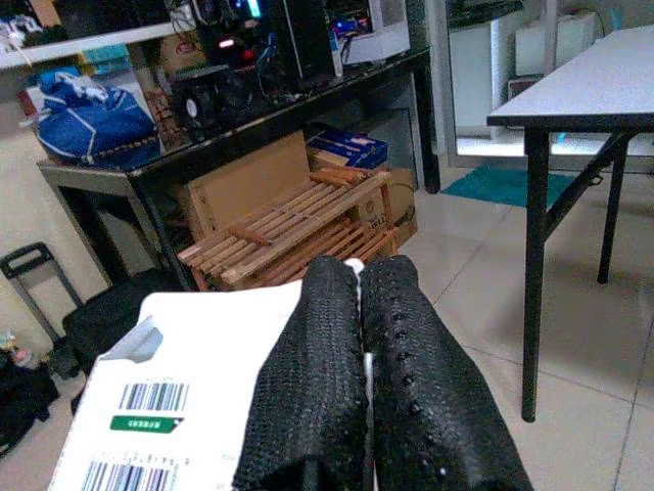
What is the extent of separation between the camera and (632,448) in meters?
0.83

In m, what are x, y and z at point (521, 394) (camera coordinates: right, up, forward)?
(0.432, -0.341, 0.898)

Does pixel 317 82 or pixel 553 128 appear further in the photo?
pixel 317 82

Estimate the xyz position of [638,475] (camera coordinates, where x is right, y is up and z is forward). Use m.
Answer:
(0.606, -0.456, 0.793)

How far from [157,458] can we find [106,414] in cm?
2.9

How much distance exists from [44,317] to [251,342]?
1587 millimetres

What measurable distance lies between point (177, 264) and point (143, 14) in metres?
0.93

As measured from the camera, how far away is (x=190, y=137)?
3.634ft

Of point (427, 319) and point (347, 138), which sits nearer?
point (427, 319)

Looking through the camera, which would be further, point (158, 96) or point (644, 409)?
point (158, 96)

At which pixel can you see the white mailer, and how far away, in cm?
[183, 409], 11.3 cm

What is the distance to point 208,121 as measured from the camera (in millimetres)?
1158

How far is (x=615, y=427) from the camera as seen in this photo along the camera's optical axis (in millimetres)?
872

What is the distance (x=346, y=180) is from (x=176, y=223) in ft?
1.53

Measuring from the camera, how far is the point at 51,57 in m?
1.19

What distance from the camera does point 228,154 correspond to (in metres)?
1.10

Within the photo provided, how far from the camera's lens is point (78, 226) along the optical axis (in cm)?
141.2

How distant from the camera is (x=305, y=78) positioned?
126.3cm
